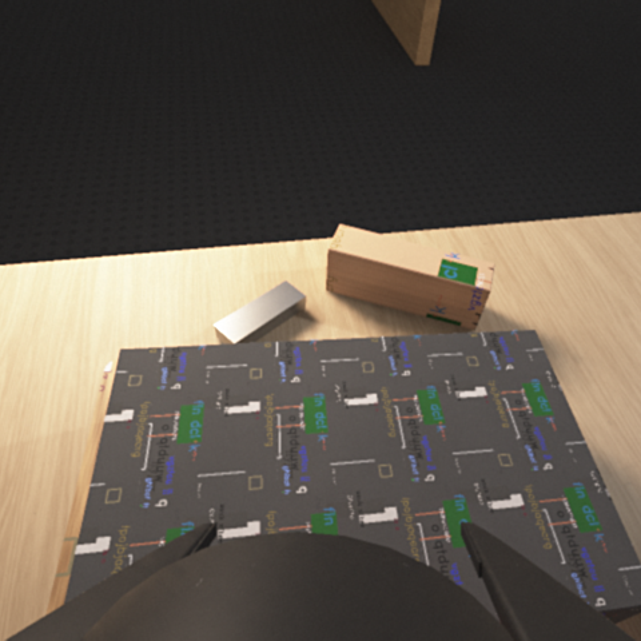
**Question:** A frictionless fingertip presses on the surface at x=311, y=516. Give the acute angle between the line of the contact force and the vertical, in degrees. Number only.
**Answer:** 0

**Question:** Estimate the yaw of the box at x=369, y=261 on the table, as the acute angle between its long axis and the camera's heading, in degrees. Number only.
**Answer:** 73

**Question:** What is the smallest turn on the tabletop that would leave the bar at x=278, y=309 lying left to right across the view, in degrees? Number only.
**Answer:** 44

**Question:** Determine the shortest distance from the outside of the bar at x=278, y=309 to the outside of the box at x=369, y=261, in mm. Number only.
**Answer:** 26

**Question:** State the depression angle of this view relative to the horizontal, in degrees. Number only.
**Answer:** 49

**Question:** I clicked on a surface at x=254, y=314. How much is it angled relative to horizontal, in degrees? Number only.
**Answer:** 0

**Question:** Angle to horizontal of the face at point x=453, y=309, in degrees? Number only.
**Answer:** 90

